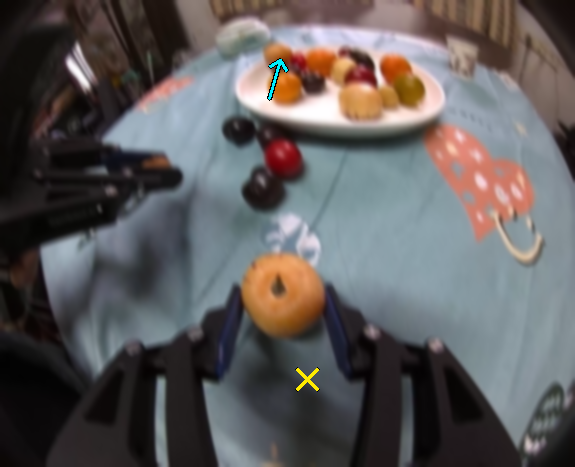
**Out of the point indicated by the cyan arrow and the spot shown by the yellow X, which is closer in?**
the spot shown by the yellow X

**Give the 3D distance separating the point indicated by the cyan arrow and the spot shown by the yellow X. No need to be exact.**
36 centimetres

